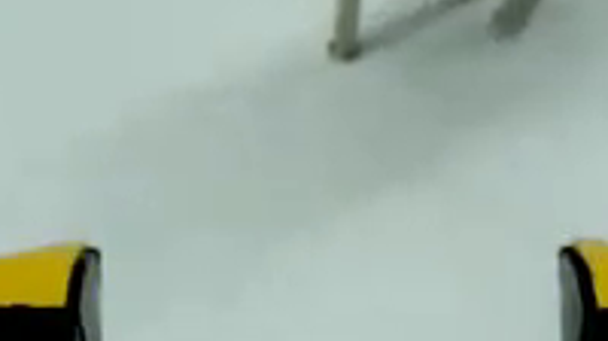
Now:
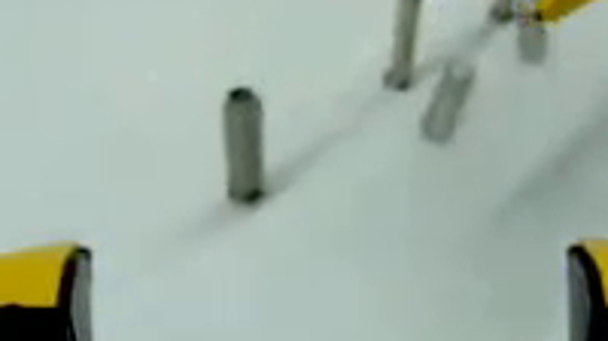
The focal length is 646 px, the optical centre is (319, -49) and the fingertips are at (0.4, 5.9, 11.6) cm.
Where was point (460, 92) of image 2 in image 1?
[530, 1]
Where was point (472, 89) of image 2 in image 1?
[540, 0]
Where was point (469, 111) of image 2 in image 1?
[536, 18]
